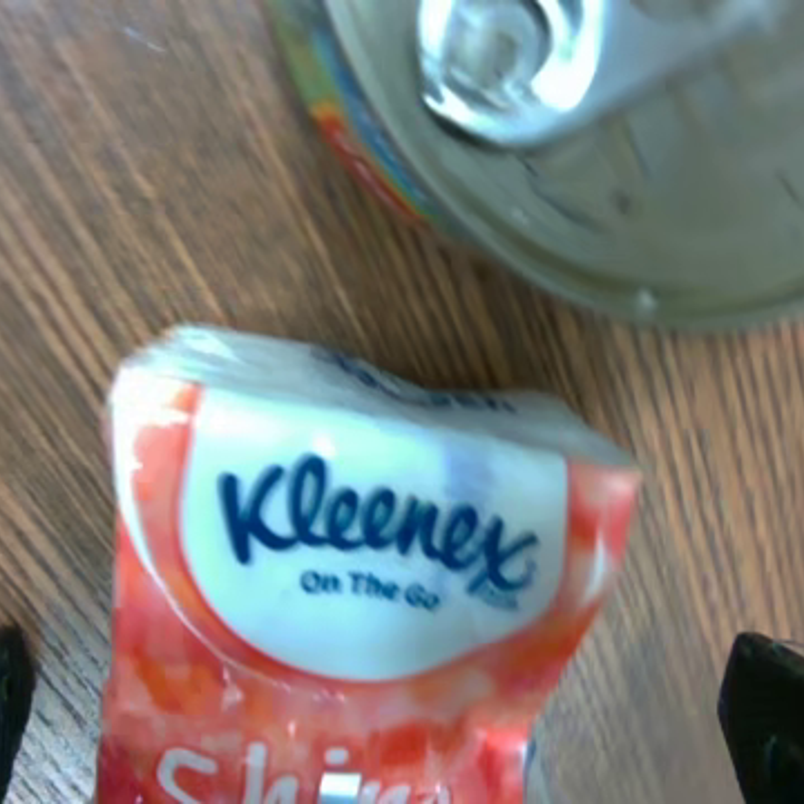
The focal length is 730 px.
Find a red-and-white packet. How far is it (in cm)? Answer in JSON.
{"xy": [371, 523], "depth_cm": 6.7}
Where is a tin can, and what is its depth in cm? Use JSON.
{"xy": [704, 202], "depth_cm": 6.4}
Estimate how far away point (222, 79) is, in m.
0.080
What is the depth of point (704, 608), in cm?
12.3
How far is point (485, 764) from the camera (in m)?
0.078
